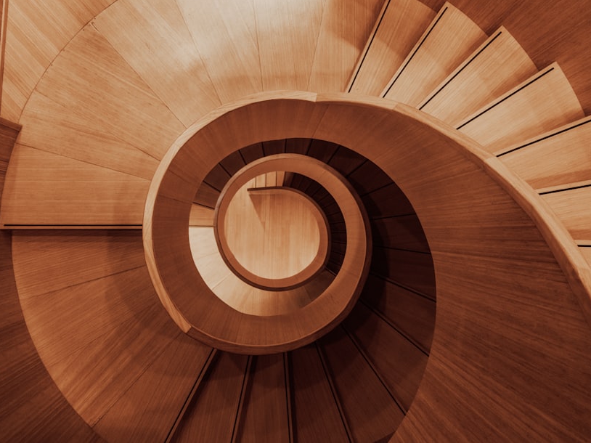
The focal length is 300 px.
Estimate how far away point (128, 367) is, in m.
3.74
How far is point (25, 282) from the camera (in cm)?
346.0
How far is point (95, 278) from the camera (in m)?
3.64
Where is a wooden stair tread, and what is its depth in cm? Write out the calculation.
Position in the image: (525, 111)
Opposite edges: (470, 136), (571, 89)
Size in pixels = √((571 - 470)² + (136 - 89)²) = 111 px
Real size ≈ 110.0 cm
Distance from the camera = focal length · real size / size in pixels = 300 · 110.0 / 111 = 297.3 cm
